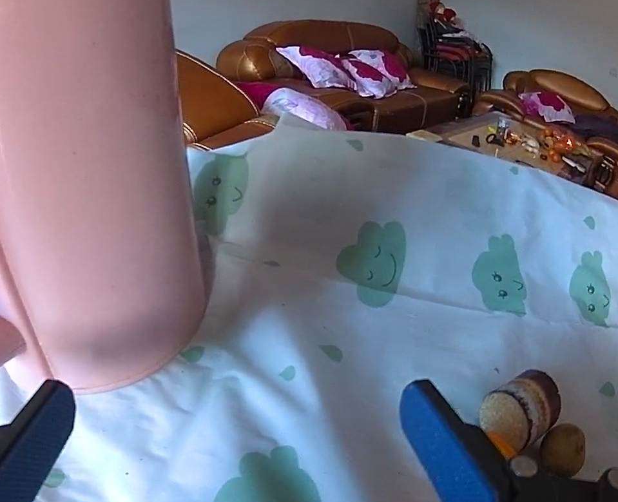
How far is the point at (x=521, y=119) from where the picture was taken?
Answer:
2.896 metres.
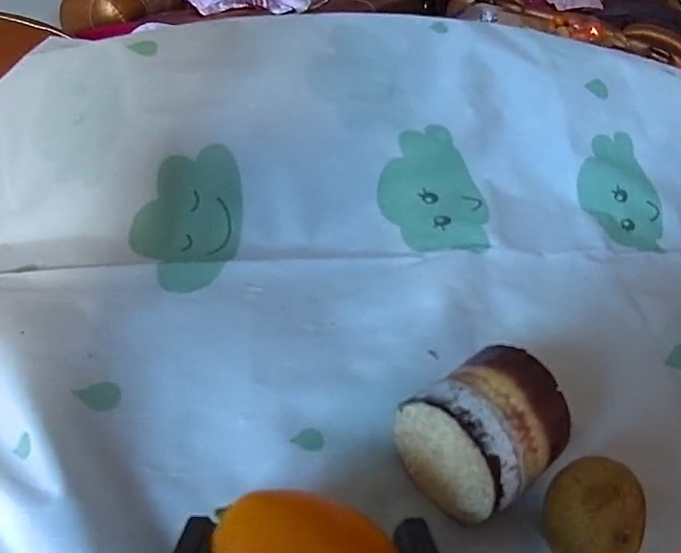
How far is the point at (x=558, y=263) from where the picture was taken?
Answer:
0.201 metres.
